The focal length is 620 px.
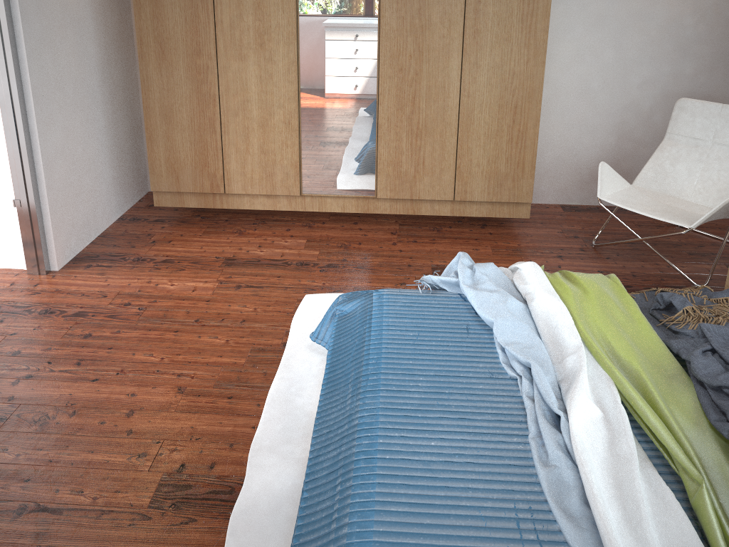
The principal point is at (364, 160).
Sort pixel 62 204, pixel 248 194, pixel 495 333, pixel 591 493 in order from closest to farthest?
pixel 591 493 → pixel 495 333 → pixel 62 204 → pixel 248 194

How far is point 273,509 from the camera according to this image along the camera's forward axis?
1746mm

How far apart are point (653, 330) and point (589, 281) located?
31 centimetres

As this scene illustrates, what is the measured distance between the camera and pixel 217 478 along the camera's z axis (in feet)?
6.16

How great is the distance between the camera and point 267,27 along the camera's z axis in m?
3.30

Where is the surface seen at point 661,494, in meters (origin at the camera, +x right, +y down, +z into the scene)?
(0.67, 0.76, 1.41)

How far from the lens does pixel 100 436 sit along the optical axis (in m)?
2.04

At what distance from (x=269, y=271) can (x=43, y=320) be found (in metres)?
1.03

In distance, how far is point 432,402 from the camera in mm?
1766

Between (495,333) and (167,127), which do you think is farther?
(167,127)

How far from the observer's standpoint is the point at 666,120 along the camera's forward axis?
3.92 meters

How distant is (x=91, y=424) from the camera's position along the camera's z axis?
6.87ft

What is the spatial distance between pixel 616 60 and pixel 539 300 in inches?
87.6

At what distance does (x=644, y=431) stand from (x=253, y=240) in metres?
2.35

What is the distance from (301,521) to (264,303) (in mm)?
1433

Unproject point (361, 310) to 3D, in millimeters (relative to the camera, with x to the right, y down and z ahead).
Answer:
(-12, 552, 2297)

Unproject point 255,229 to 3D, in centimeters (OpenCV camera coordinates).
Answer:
(-64, 41, 367)

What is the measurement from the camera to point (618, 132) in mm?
3959

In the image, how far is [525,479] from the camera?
4.93 feet

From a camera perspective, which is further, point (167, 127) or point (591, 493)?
point (167, 127)

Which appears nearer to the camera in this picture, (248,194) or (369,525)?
(369,525)

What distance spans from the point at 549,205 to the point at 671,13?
1383 millimetres

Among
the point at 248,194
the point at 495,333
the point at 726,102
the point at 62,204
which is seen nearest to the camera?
the point at 495,333
